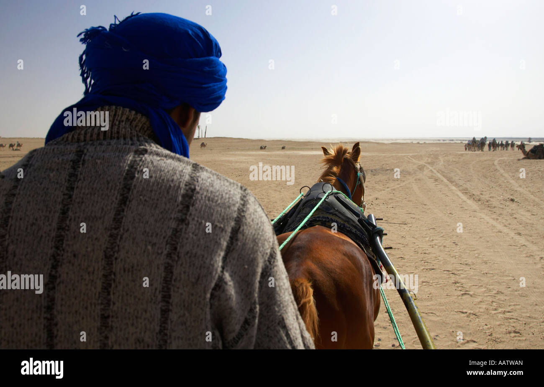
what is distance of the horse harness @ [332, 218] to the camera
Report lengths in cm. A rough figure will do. About 255 cm.
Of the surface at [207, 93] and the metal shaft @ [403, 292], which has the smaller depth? The surface at [207, 93].
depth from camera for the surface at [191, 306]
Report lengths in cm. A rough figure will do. About 94 cm.
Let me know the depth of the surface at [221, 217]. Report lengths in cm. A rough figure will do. About 96 cm.
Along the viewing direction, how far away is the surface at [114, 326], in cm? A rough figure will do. About 95 cm.
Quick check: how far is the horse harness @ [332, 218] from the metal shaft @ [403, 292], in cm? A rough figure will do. About 58 cm.
